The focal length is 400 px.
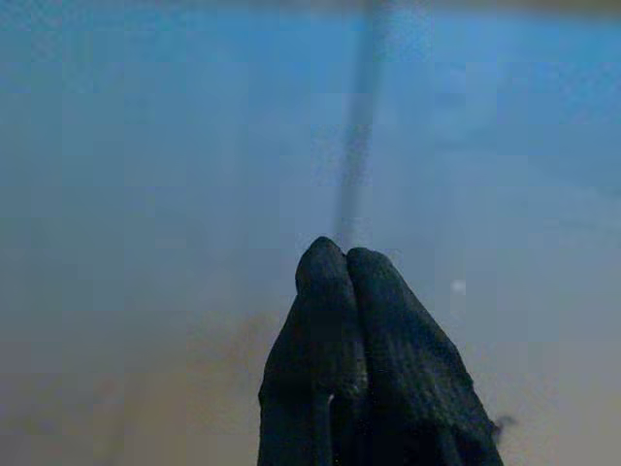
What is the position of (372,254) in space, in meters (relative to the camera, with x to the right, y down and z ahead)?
(0.013, 0.005, 0.086)

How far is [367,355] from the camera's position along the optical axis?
0.06 meters

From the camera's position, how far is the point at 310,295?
7.3 cm

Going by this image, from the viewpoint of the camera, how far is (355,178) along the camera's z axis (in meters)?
0.18

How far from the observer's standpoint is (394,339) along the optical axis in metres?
0.07

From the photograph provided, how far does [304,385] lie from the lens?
0.202 feet

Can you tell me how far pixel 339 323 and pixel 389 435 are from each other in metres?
0.02

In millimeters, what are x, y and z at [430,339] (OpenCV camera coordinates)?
(19, 18, 66)

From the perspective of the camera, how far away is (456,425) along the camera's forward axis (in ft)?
0.18

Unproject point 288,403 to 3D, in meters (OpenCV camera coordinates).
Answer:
(-0.004, 0.027, 0.062)

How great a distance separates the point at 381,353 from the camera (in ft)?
0.21

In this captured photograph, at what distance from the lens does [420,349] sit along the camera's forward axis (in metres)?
0.06

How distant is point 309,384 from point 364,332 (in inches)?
0.52

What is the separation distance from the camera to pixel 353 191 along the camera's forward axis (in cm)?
18.9

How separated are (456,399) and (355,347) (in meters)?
0.02
